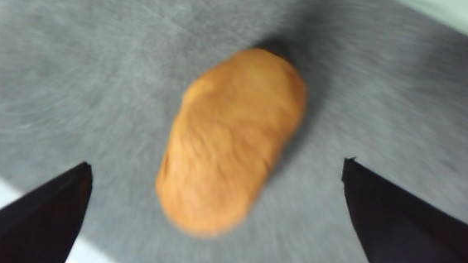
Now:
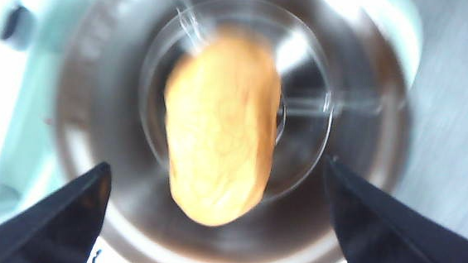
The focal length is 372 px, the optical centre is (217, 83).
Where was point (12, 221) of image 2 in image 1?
on the gripper
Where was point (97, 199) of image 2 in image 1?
on the gripper
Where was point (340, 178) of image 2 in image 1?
on the gripper
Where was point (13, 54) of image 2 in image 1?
out of view
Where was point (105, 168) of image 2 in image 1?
on the gripper
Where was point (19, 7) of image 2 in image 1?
out of view
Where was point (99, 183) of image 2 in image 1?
on the gripper
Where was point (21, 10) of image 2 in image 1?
out of view
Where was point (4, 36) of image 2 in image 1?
out of view
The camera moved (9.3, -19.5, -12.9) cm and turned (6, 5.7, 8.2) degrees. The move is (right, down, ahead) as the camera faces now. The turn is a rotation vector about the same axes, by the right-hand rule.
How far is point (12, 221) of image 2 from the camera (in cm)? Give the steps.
Match in image 1: it moves with the camera, so can't triangulate
Depth ≈ 8.5 cm
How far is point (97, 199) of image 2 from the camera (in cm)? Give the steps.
Match in image 1: it moves with the camera, so can't triangulate
Depth ≈ 11.0 cm
